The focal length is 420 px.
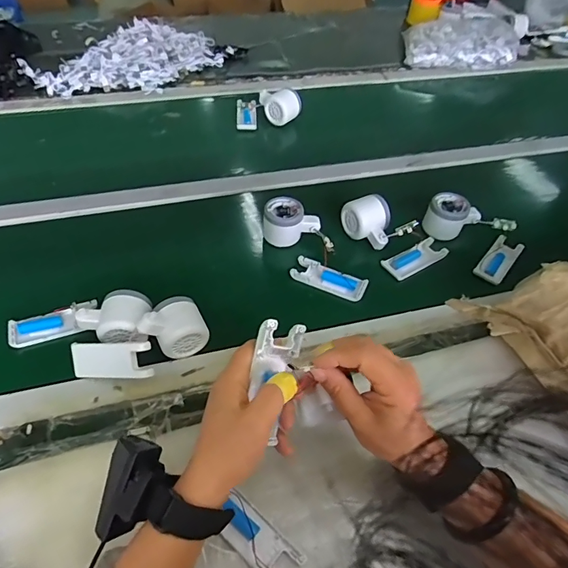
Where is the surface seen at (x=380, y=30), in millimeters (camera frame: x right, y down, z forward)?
(266, -704, 1253)

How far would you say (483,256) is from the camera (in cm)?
66.7

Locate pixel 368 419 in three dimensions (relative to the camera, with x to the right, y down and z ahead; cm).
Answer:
(6.7, 10.8, 33.1)

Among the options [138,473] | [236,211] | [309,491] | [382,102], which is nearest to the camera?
[138,473]

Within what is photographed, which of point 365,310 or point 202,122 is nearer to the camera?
point 365,310

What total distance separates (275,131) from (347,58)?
1.812 feet

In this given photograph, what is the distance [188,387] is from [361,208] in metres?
0.361

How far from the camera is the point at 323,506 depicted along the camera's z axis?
39.1 centimetres

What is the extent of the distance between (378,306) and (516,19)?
3.467ft

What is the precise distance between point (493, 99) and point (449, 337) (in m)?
0.866

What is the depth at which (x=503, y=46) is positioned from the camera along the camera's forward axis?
3.461 feet

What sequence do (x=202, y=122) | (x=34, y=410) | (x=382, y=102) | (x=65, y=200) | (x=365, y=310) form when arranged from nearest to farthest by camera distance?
(x=34, y=410) < (x=365, y=310) < (x=65, y=200) < (x=202, y=122) < (x=382, y=102)

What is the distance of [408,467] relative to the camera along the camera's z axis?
33.2 cm

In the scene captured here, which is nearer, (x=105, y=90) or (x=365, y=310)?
(x=365, y=310)

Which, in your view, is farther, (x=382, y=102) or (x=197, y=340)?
(x=382, y=102)

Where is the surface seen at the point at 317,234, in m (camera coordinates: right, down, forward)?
(0.049, -0.070, 0.637)

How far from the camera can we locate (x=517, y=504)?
0.344 metres

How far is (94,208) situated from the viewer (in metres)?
0.687

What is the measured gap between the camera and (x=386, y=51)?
1274mm

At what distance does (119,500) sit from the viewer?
0.956 ft

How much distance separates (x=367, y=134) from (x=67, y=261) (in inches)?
28.58

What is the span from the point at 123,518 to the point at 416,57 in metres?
1.142

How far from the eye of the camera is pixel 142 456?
30.2 cm
